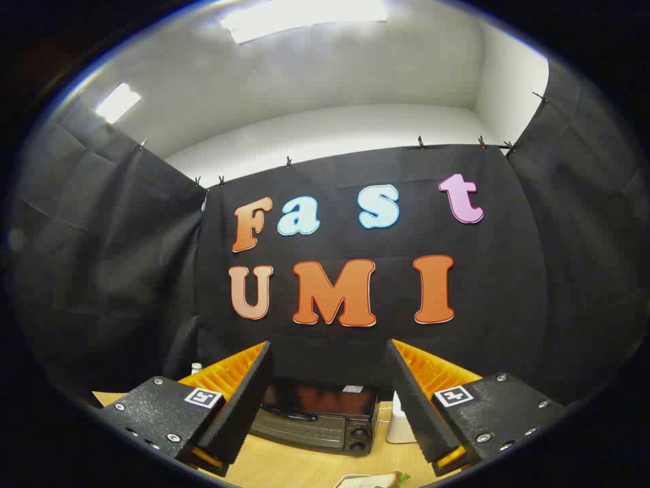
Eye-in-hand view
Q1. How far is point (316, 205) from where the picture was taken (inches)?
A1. 41.7 inches

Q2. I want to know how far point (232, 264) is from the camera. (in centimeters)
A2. 109.3 centimeters

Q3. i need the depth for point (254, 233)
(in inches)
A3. 44.2 inches

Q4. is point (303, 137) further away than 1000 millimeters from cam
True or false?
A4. true

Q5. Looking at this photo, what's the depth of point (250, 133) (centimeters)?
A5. 238.3 centimeters

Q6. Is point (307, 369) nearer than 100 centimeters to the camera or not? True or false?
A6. true

